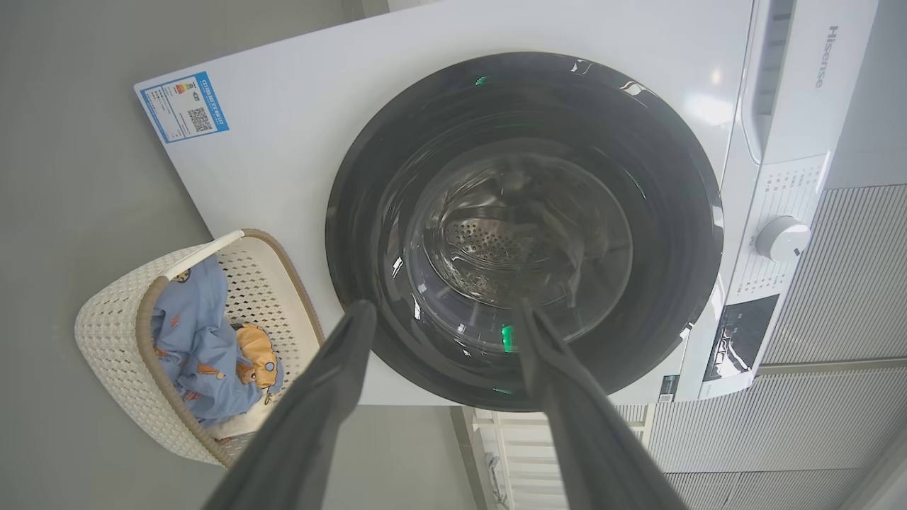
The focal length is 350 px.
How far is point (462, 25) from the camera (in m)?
0.332
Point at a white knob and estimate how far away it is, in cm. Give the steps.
Position in the image: (779, 239)
Opposite edges: (772, 260), (793, 217)
Size in the image = √((793 - 772)² + (260 - 217)²) = 48 px
Actual size ≈ 5.5 cm
Depth = focal length · actual size / size in the image = 350 · 5.5 / 48 = 40.1 cm
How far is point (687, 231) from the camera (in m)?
0.382
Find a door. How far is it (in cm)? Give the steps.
Position in the image: (369, 212)
Opposite edges: (331, 275), (714, 186)
Size in the image = √((714 - 331)² + (275 - 186)²) = 393 px
Actual size ≈ 44.8 cm
Depth = focal length · actual size / size in the image = 350 · 44.8 / 393 = 39.9 cm
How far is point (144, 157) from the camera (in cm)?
41.9
